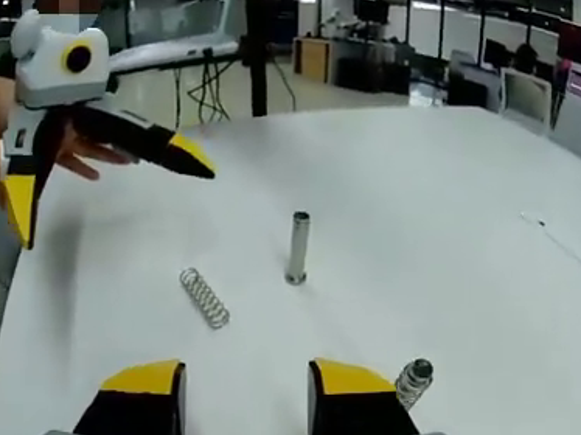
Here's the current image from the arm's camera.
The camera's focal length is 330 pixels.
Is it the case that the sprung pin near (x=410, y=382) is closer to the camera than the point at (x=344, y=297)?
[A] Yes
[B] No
A

